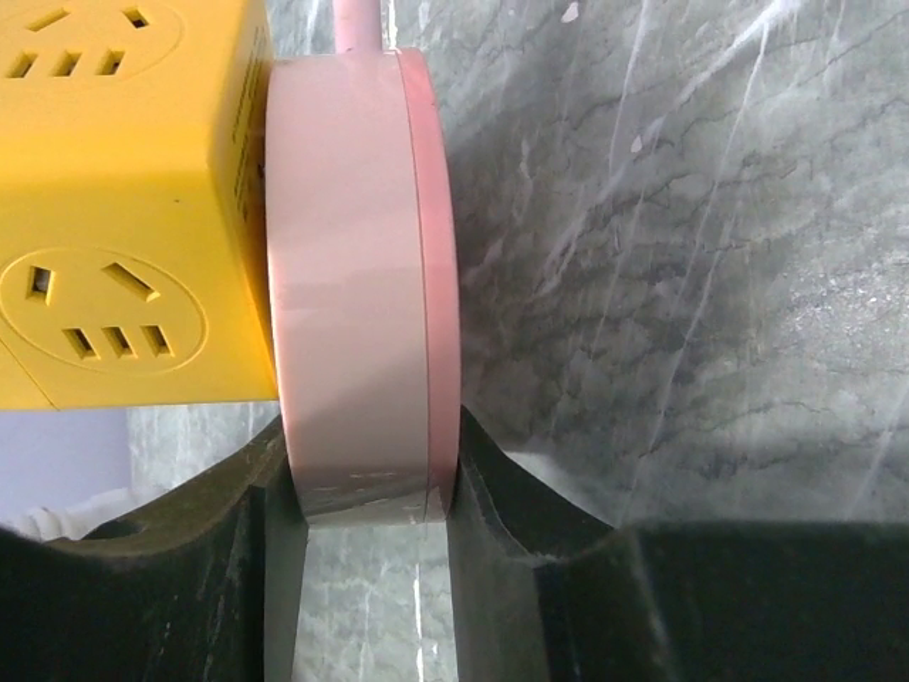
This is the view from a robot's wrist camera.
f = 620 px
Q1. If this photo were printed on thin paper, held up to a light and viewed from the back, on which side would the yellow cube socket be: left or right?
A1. right

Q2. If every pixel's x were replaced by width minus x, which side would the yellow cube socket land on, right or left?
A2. right

